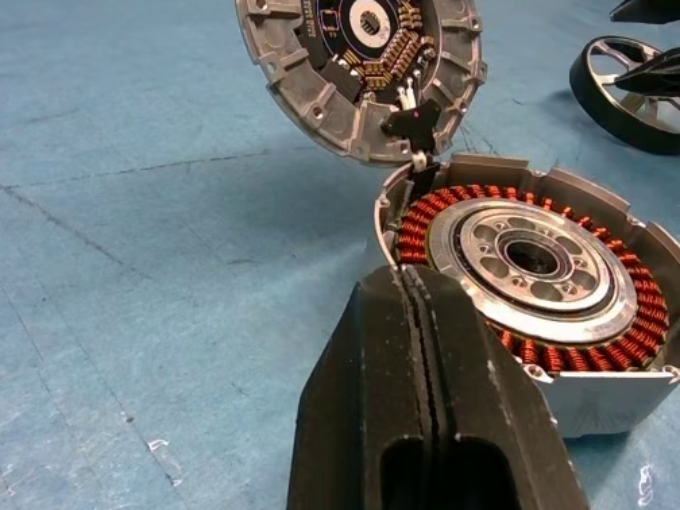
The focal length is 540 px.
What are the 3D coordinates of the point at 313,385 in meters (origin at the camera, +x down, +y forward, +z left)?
(0.017, 0.070, 0.003)

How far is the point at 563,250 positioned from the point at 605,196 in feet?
0.114

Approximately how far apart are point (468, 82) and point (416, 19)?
2.9cm

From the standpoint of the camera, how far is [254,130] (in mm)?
231

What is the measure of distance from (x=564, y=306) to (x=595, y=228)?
48 mm

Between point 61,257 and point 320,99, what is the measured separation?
0.089 m

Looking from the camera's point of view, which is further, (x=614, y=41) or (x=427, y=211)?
(x=614, y=41)

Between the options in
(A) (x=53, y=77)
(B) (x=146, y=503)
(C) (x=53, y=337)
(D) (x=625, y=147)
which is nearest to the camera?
(B) (x=146, y=503)

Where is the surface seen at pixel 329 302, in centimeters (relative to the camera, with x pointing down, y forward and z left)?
(1.5, 16.4, 0.3)

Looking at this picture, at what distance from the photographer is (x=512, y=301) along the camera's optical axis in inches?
5.48

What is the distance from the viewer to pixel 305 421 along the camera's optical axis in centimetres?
6.5

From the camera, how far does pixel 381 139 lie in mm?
167

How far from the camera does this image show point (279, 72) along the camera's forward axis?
0.145 meters

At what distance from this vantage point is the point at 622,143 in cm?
29.1

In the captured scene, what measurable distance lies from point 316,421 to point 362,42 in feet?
0.450

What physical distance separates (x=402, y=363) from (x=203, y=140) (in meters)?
0.172

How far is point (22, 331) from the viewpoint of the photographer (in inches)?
5.41

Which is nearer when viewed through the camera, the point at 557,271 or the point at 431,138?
the point at 557,271

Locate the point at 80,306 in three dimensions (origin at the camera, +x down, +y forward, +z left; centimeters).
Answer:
(1.4, 14.6, 7.0)

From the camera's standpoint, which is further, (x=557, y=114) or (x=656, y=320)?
(x=557, y=114)

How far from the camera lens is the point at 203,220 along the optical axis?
0.182 m

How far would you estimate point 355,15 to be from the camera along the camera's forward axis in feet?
0.552

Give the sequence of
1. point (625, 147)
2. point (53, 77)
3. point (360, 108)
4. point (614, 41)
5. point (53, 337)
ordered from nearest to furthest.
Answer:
1. point (53, 337)
2. point (360, 108)
3. point (53, 77)
4. point (625, 147)
5. point (614, 41)
